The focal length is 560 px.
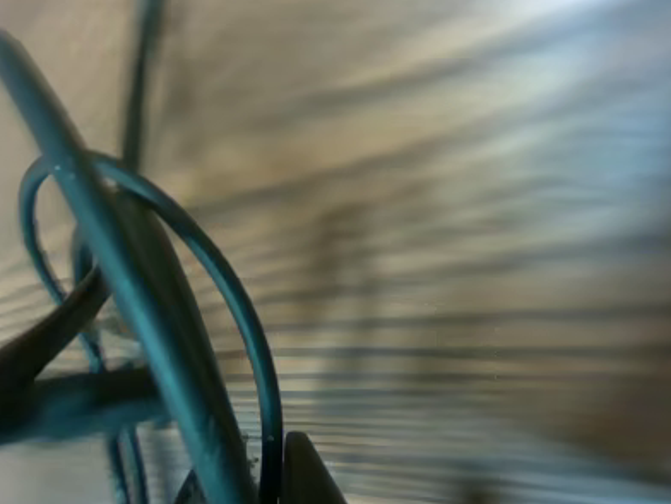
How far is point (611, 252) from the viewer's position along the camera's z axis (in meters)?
0.09

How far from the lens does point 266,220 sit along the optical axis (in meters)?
0.12

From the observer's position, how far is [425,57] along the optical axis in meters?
0.10

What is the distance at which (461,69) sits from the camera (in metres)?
0.09

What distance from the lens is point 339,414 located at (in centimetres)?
12.4

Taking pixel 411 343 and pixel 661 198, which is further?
pixel 411 343

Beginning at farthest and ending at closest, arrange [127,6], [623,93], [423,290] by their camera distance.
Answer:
[127,6], [423,290], [623,93]

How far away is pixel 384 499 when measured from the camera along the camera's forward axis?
122 mm

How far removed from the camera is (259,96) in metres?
0.12

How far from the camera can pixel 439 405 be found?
0.358ft

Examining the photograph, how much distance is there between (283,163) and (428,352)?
1.92 inches

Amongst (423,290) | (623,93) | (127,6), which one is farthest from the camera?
(127,6)

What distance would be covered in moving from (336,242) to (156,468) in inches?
3.75

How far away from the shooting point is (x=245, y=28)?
11.7 centimetres

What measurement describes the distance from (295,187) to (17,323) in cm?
16.8

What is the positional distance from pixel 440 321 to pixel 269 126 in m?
0.05

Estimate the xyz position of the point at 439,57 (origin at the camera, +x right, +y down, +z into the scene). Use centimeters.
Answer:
(1.7, -3.2, 9.4)

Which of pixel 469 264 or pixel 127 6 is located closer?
pixel 469 264

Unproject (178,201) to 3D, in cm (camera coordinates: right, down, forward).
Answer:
(-4.1, -1.3, 14.1)

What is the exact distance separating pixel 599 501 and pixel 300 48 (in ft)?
0.32

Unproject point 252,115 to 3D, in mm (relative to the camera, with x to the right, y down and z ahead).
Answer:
(-18, -30, 121)

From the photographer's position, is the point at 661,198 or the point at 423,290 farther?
the point at 423,290
